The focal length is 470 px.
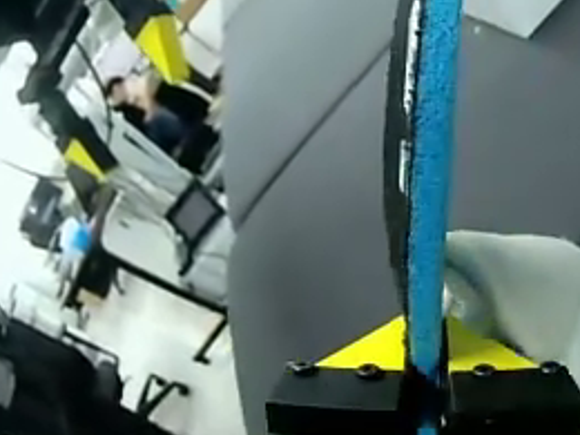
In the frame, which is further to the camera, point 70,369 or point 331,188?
point 70,369

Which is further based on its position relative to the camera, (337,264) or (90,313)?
(90,313)

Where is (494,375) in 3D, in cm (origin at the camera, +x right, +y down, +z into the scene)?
(3.7, 3.1, 8.1)

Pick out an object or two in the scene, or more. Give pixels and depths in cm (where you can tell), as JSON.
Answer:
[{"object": "sneaker", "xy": [572, 324]}, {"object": "insole", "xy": [422, 72], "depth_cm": 7.1}]

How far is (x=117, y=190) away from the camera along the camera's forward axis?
226.6 centimetres

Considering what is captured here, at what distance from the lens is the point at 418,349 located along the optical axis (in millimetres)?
92

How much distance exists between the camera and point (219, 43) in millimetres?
4376

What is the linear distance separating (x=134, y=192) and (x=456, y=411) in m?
2.342

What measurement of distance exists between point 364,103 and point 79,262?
1.705 m

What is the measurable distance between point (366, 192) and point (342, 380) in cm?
31.3

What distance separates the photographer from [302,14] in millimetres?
840

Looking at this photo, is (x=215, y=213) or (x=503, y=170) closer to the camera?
(x=503, y=170)

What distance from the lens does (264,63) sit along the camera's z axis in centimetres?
86.3

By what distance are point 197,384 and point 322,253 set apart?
208.4cm

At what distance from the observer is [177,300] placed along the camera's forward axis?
2954mm

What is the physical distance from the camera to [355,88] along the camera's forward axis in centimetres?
50.3

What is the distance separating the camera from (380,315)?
0.312m

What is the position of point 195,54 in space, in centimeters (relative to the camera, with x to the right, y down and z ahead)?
(-99.4, -153.4, 441.6)
